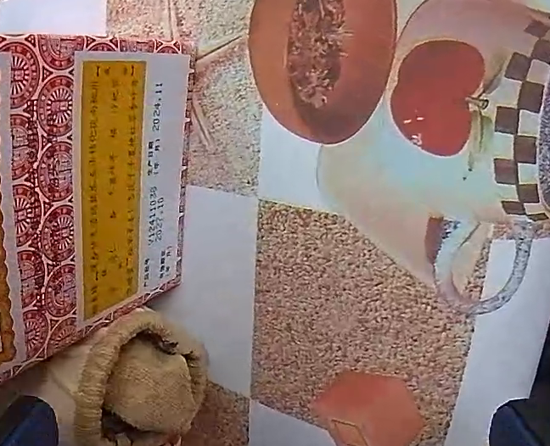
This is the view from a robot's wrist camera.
Distance of the surface at 378,251 from the lens? Round it. Reply in plain English.
From the lens, the surface at 378,251 is about 14 centimeters away.
the depth at the surface at 476,2? Round it. Reply in plain English.
The camera is separated from the surface at 476,2 by 11 centimeters.
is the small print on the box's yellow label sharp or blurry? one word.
blurry
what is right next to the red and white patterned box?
a bunched-up tan knit item is right next to the box.
Which is closer: the surface at 548,208, the surface at 271,150? Reply in plain English.
Comparing how far the surface at 548,208 and the surface at 271,150 are from the camera, the nearer is the surface at 548,208.
nearer the camera? the surface at 5,357 or the rolled tan sock at 139,379
Reply in plain English.
Checking the surface at 5,357 against the rolled tan sock at 139,379, the one with less depth is the surface at 5,357.
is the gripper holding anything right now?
no, its dark tips are apart with nothing held between them.
